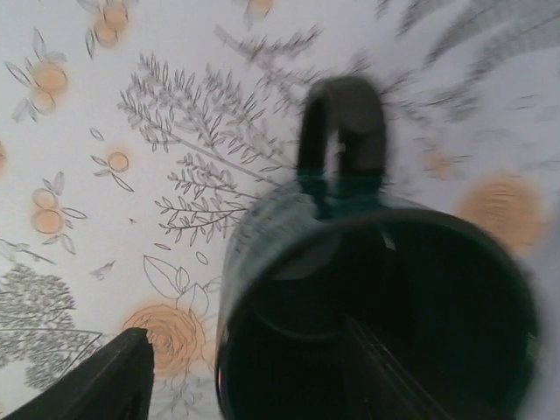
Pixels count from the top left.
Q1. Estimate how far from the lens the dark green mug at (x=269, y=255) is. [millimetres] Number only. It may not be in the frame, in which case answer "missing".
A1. 93

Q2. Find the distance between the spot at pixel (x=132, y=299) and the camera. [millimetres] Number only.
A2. 173

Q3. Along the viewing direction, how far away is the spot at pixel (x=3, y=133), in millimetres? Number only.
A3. 148

